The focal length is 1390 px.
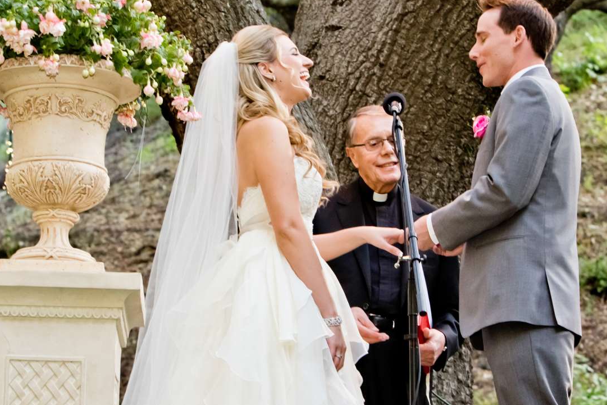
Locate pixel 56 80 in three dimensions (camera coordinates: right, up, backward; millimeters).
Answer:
(-897, 443, -5036)

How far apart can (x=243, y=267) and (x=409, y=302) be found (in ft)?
1.87

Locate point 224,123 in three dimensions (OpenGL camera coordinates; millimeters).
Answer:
(-277, 278, -4874)

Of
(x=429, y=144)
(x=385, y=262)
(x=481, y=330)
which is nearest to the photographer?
(x=481, y=330)

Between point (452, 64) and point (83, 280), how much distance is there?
7.69 ft

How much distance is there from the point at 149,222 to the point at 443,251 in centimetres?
916

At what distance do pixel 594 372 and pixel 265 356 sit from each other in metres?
7.05

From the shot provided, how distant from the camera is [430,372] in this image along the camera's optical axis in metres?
5.79

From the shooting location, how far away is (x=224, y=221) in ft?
15.9

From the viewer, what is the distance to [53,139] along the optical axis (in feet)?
16.5

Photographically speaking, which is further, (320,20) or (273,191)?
(320,20)

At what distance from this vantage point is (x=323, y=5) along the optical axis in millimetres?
6824

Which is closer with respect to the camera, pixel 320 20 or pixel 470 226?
pixel 470 226

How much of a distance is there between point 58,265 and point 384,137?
141 cm

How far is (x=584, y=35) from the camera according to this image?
18826mm

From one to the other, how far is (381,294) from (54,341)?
130 centimetres

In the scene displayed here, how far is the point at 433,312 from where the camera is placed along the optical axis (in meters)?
5.57

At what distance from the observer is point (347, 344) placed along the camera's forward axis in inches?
183

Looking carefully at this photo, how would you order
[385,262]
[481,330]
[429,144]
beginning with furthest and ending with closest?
[429,144]
[385,262]
[481,330]

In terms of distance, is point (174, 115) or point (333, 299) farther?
point (174, 115)

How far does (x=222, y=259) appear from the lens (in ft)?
15.5

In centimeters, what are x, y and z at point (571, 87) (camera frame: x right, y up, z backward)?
(325, 139, -1691)

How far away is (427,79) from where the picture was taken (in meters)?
6.45
